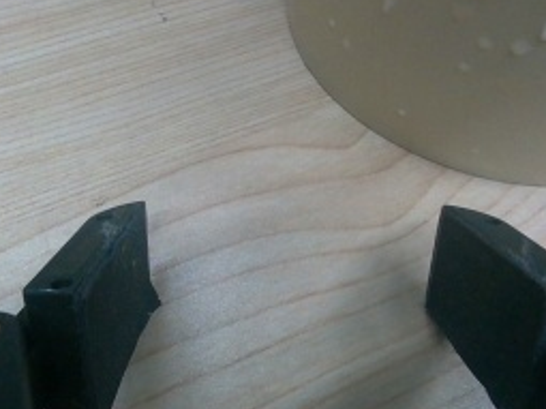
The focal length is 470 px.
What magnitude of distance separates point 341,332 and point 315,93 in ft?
0.230

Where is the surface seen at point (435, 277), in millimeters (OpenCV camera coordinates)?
(31, 14, 91)

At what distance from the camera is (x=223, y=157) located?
0.124m

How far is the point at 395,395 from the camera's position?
0.313 ft

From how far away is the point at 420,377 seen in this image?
98 millimetres

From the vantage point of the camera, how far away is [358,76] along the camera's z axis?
12.1 cm

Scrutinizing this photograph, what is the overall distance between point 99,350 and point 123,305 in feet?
0.035

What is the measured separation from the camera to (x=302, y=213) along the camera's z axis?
0.382 feet

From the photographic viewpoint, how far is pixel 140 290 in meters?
0.087

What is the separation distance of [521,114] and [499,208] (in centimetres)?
2.9

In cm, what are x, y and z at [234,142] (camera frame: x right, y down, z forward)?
(-1.1, -1.7, 12.6)

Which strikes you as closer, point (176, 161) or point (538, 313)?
point (538, 313)

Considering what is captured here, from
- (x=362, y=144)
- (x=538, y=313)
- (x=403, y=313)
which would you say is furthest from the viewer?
(x=362, y=144)

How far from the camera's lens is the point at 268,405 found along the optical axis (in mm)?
93

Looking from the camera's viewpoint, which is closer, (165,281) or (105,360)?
(105,360)

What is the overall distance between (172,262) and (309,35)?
0.247ft

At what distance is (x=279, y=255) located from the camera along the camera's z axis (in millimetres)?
110
